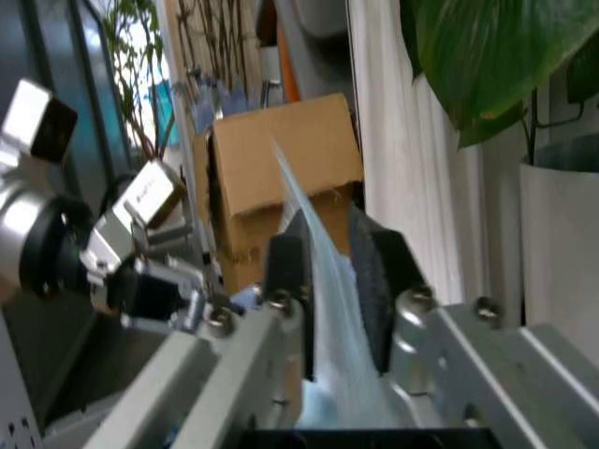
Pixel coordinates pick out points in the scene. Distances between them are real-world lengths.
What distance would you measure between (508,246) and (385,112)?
390 mm

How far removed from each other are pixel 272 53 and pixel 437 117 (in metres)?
0.954

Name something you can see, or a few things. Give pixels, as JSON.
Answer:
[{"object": "pale sheet", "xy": [323, 282]}]

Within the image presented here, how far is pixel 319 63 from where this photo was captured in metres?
1.010

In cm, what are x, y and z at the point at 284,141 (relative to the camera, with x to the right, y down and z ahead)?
(-2.4, -14.7, 70.5)

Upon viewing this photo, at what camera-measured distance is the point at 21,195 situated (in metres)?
0.229

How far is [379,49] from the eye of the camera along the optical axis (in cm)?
59.2

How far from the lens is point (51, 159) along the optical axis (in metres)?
0.252

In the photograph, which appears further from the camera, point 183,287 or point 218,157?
point 218,157

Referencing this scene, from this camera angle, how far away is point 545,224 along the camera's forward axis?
356 mm

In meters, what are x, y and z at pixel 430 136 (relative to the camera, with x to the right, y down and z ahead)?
(0.251, -0.125, 0.556)

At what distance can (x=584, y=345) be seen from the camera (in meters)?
0.326

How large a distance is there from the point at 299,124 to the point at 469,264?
43.6 cm

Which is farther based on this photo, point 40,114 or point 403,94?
point 403,94

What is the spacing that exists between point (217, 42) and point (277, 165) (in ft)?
3.321

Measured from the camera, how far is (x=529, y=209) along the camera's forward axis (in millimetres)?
385

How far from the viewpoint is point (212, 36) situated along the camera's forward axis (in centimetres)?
147.1

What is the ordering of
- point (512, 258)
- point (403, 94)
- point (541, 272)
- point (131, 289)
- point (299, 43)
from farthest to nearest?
point (299, 43) → point (512, 258) → point (403, 94) → point (541, 272) → point (131, 289)
